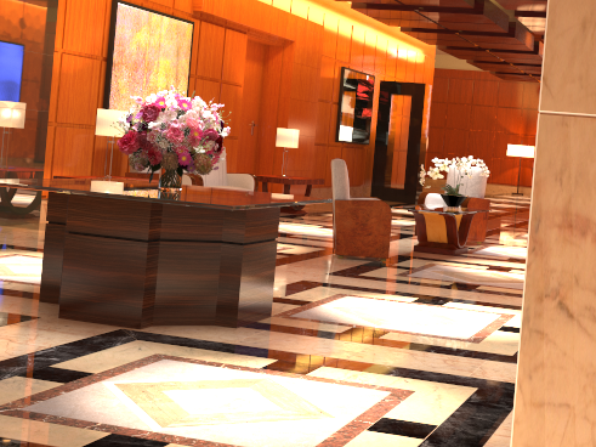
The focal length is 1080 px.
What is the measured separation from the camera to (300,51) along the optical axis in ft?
59.1

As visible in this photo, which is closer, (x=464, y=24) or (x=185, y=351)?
(x=185, y=351)

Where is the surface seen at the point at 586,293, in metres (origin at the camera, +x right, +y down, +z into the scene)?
(0.40, 0.10, 1.45)

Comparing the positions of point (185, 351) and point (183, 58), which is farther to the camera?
point (183, 58)

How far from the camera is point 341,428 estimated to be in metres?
4.34

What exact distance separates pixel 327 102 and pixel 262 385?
15.3 metres

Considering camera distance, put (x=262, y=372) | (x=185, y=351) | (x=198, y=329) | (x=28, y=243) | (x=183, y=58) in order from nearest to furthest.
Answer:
1. (x=262, y=372)
2. (x=185, y=351)
3. (x=198, y=329)
4. (x=28, y=243)
5. (x=183, y=58)

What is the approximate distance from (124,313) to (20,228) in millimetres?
5292

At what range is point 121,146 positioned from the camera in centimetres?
662

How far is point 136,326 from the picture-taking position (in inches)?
243

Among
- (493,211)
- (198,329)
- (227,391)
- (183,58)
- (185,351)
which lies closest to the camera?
(227,391)

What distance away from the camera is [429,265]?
34.6ft

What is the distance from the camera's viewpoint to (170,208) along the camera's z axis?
626 cm

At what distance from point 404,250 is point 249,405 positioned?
7378mm

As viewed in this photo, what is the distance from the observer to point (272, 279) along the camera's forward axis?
683cm

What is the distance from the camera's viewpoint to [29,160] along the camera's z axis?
11584mm

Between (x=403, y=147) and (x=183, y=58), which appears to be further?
(x=403, y=147)

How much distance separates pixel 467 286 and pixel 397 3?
7701 mm

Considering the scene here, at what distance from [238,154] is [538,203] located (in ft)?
52.6

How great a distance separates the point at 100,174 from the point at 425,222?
394cm

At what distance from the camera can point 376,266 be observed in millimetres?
10113

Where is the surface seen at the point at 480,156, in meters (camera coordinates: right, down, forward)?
(5.68, -2.09, 33.23)

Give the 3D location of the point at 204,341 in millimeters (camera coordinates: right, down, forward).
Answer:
(-493, 630, 5934)
